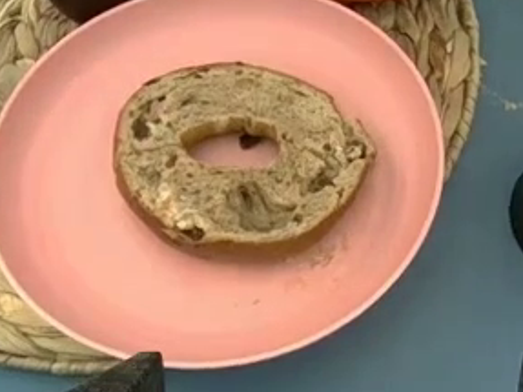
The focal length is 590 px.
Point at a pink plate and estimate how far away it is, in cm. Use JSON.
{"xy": [137, 298], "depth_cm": 25.2}
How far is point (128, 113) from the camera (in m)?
0.266
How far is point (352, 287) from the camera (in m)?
0.239
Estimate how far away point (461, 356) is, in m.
0.257
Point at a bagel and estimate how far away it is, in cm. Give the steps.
Pixel: (214, 206)
Opposite edges: (115, 151), (372, 162)
Apparent size = √((372 - 115)² + (162 - 151)²) = 257 px
Physical size ≈ 11.2 cm
Depth = focal length × physical size / apparent size = 590 × 11.2 / 257 = 25.7 cm
